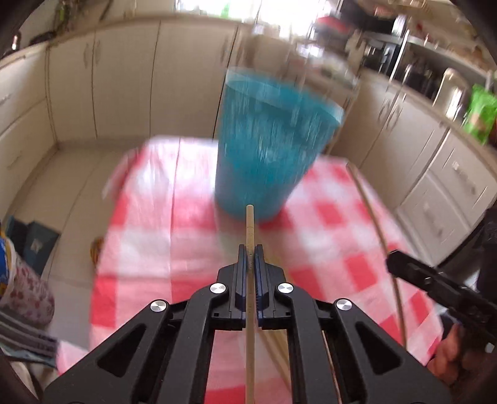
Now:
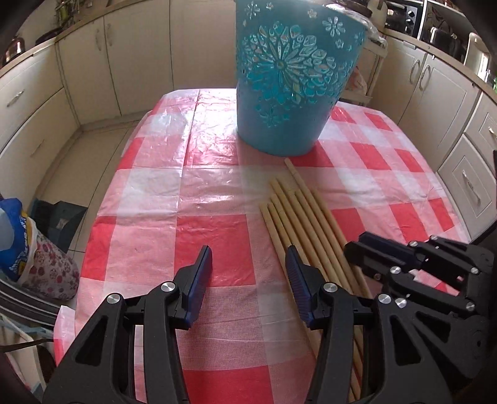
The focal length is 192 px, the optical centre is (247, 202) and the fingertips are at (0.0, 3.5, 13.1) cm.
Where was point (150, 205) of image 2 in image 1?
[146, 266]
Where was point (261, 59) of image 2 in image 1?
[244, 145]
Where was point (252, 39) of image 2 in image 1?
[238, 128]
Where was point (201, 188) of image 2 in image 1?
[187, 253]
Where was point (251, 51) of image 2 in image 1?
[236, 137]
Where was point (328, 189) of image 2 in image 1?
[290, 251]
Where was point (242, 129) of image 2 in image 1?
[219, 197]
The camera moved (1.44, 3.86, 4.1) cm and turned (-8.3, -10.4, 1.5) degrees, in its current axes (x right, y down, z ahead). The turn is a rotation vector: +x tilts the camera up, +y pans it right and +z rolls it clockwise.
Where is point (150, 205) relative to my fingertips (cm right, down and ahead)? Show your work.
Same point in image 1: (146, 266)
Lens distortion: too large to triangulate
Depth by eye ≈ 14.7 cm
Right of the camera ≈ -8.1 cm
Down from the camera ≈ 0.3 cm
From the fingertips = (right, down, depth) − fingertips = (-8.1, 0.3, 14.7) − (0.0, 3.5, 13.1) = (-8.1, -3.2, 1.6) cm
Between the fingers? no
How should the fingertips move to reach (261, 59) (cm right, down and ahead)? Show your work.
Same point in image 1: (244, 145)
Lens distortion: too large to triangulate
Depth by eye ≈ 12.4 cm
Right of the camera ≈ 1.1 cm
Down from the camera ≈ -11.6 cm
From the fingertips = (right, down, depth) − fingertips = (1.1, -11.6, 12.4) − (0.0, 3.5, 13.1) = (1.1, -15.1, -0.7) cm
Between the fingers? no
